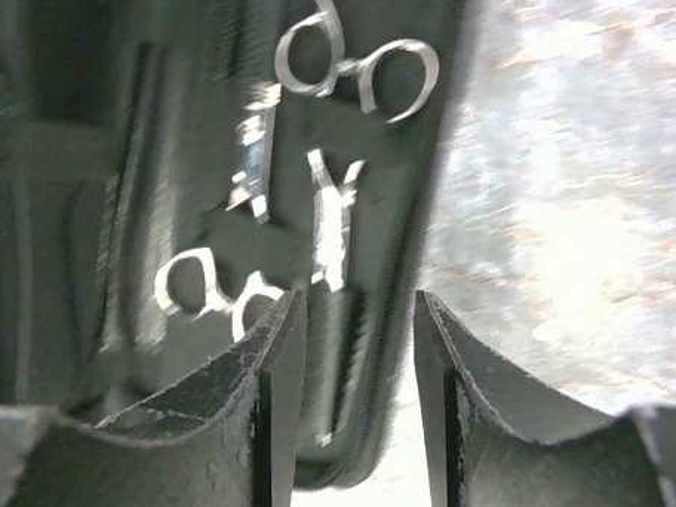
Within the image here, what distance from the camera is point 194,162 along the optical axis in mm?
226

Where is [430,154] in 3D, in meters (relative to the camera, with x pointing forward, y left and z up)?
(0.201, -0.033, 0.035)

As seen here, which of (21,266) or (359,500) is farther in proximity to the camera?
(359,500)

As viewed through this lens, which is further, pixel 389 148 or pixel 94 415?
pixel 94 415

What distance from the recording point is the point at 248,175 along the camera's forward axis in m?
0.22

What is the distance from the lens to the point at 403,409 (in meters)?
0.22

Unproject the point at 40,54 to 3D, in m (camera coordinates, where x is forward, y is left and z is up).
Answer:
(0.184, 0.094, 0.063)

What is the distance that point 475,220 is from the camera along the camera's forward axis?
0.20 meters

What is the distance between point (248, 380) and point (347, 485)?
154 mm

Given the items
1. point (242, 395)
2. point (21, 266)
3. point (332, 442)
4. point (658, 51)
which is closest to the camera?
point (242, 395)

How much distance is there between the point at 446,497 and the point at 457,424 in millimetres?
17

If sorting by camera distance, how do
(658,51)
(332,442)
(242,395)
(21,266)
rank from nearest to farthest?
(242,395) → (658,51) → (21,266) → (332,442)

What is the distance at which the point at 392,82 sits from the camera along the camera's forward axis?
200mm

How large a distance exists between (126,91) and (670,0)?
0.19m

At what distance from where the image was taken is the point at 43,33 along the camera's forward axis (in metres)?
0.18

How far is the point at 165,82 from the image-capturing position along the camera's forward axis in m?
0.22

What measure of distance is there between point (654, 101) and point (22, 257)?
0.711 ft

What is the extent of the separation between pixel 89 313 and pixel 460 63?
0.550 ft

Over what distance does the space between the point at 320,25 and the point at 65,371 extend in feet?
0.53

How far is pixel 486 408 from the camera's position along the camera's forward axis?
78mm

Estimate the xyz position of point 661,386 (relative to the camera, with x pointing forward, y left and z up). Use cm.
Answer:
(19.1, -10.9, -4.5)

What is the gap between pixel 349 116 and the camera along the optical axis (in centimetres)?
20.6

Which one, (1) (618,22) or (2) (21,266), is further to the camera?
(2) (21,266)
